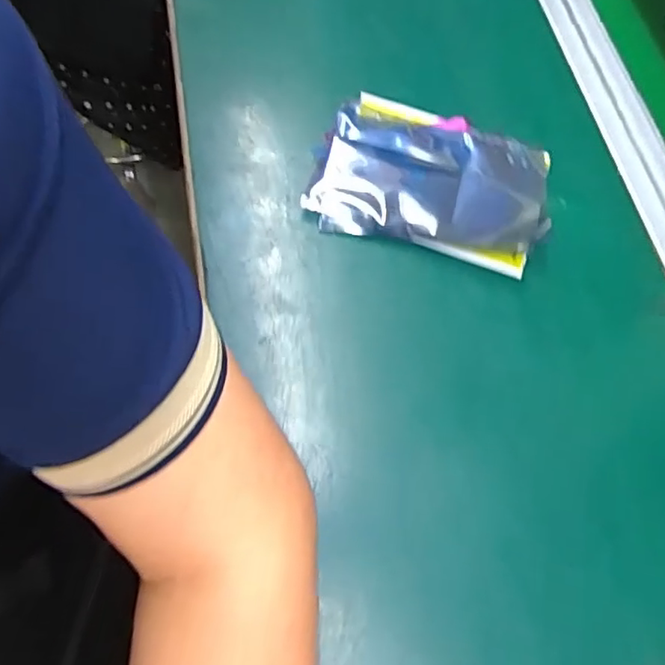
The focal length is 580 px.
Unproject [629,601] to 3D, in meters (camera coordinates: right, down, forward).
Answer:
(0.152, 0.138, 0.304)

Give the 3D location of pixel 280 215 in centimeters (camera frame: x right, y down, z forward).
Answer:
(-3.4, -7.6, 37.5)

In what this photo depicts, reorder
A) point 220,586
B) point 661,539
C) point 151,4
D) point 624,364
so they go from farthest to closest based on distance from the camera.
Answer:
1. point 151,4
2. point 624,364
3. point 661,539
4. point 220,586

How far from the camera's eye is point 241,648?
22.8cm

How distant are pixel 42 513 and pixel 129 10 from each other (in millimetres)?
648

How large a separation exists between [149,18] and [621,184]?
64.9 cm

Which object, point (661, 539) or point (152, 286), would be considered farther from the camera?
point (661, 539)

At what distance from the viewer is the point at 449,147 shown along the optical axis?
0.394 m

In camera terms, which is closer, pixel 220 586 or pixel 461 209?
pixel 220 586

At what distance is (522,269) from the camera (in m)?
0.370

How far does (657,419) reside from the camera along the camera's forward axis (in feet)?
1.139

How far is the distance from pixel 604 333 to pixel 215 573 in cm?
27.1

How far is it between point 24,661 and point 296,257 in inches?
13.39

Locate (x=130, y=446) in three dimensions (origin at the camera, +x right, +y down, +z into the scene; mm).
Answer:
(-68, 38, 194)

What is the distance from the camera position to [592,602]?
0.304 meters

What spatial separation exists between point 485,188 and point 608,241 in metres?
0.089

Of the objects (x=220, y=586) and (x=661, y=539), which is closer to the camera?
(x=220, y=586)

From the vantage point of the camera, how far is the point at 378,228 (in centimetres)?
37.1

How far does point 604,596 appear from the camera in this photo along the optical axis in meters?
0.305

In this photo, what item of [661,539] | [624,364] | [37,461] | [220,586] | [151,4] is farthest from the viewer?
[151,4]

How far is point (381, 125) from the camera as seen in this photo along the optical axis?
0.399 m

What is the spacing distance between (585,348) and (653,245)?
9.5cm

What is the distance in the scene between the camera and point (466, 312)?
0.357m
